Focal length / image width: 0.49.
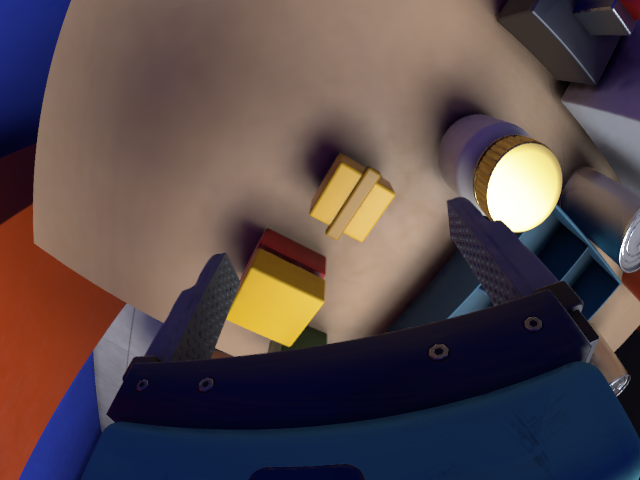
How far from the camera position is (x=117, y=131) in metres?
0.210

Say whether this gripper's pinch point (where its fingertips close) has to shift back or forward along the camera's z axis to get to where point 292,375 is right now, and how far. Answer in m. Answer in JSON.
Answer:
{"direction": "back", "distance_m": 0.092}

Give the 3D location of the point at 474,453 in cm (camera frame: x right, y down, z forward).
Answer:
(2.3, 3.1, 3.5)

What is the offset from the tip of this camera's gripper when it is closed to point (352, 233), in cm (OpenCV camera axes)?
(1.2, -0.6, 4.8)

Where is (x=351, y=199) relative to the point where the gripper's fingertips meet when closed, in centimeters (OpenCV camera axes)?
(1.1, -2.6, 3.4)

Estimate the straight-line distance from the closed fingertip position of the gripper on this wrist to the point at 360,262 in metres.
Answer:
0.112

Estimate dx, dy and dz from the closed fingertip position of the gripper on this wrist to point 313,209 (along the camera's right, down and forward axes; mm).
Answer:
(-12, -21, 41)

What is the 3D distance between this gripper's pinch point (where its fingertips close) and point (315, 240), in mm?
100

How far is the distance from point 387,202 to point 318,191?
45 millimetres

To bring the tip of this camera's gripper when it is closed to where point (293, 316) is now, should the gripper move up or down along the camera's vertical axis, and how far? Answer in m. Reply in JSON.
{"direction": "down", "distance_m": 0.051}

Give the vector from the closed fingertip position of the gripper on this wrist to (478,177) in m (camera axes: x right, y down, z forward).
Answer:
(0.079, -0.036, 0.004)

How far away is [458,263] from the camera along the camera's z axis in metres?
0.241

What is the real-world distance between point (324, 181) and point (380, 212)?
0.133 ft

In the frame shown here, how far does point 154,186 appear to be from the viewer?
23.3cm

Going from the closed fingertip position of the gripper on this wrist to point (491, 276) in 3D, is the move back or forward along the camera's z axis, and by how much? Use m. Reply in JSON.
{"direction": "back", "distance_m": 0.054}

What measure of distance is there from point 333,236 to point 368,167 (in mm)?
49

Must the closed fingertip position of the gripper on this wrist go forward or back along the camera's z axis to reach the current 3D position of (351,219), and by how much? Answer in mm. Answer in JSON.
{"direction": "forward", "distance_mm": 41}

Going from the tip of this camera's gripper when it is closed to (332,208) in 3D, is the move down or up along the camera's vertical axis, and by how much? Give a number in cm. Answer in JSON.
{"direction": "up", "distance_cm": 2.1}

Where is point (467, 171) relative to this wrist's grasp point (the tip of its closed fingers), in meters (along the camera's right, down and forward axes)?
(0.079, -0.042, 0.017)

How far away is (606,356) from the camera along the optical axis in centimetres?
24.5
